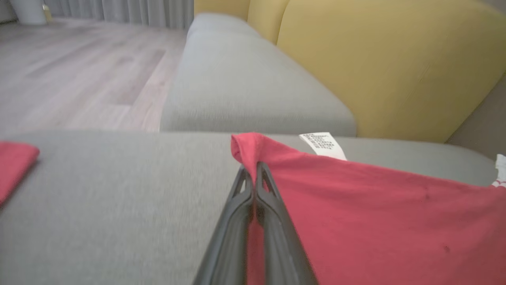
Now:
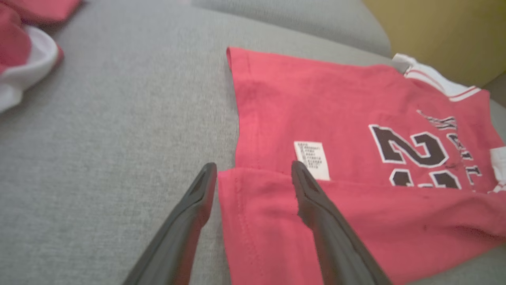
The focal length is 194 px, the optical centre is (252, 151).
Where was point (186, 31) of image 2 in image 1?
[135, 182]
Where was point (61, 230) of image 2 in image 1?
out of view
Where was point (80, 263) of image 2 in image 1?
out of view
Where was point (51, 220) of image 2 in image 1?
out of view
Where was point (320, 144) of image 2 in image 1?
moved
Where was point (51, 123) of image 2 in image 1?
out of view
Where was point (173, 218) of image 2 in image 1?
on the gripper
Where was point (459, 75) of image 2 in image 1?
[426, 131]
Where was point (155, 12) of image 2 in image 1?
[108, 161]
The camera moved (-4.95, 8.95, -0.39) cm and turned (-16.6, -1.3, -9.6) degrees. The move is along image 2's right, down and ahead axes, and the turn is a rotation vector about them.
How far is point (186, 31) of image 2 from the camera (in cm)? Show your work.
Match in image 1: (135, 182)
Lens distortion: small
With the camera's turn undone = (135, 182) rotated by (16.6, 1.3, 9.6) degrees = (141, 106)
Disparity in y = 106 − 31 = 75 px
Pixels from centre = 106 − 151 = -45 px
Depth = (focal length × move down − pixels from centre × move ahead) ÷ disparity = (194 × 8.95 − (-45) × (-0.39)) ÷ 75 = (1736.3 − 17.55) ÷ 75 = 1718.75 ÷ 75 = 22.9 cm
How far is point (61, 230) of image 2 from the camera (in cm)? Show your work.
Match in image 1: out of view, so can't triangulate
Depth by eye ≈ 10.0 cm
